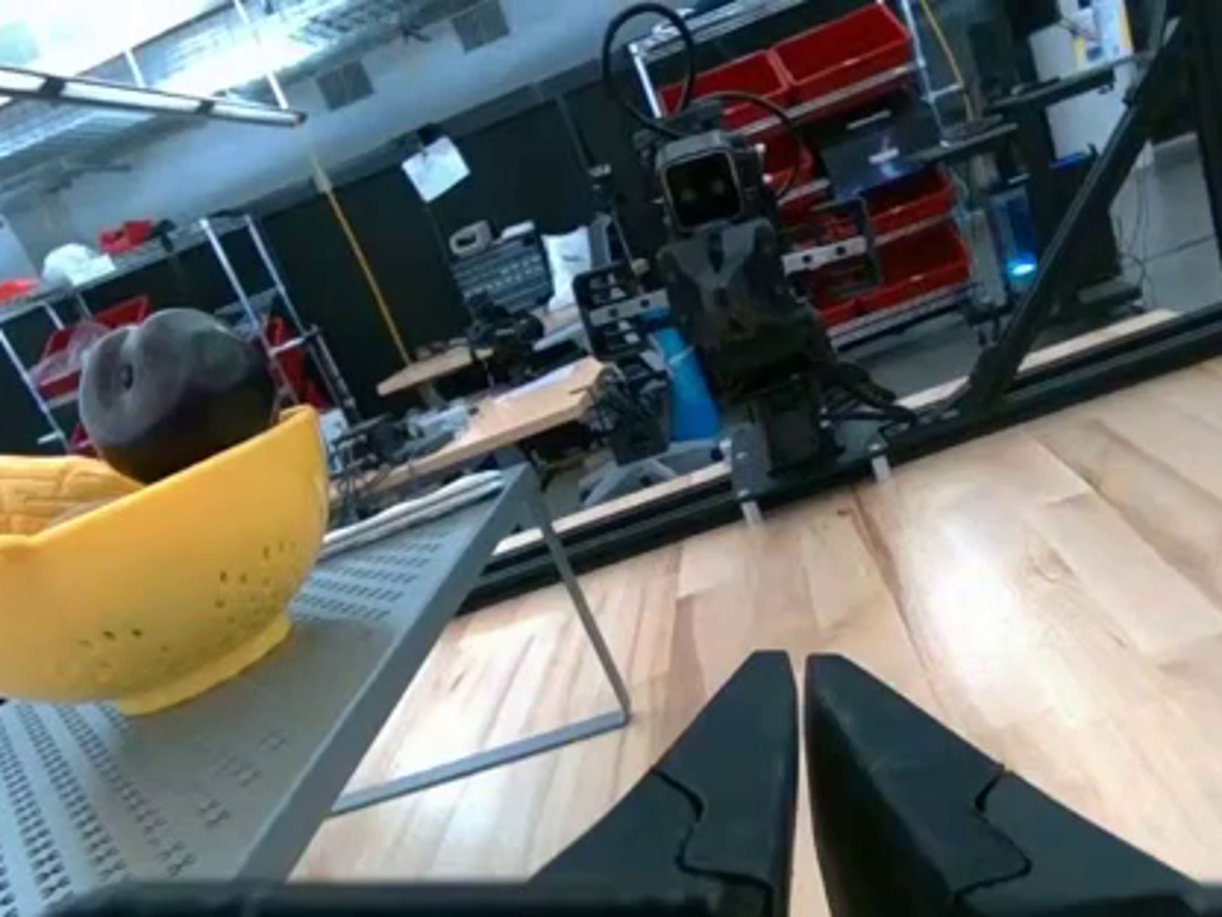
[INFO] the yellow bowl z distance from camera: 10.9 in
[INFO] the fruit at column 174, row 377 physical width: 2.2 in
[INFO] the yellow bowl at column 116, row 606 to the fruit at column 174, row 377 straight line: 2.8 in
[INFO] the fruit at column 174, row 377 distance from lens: 11.6 in
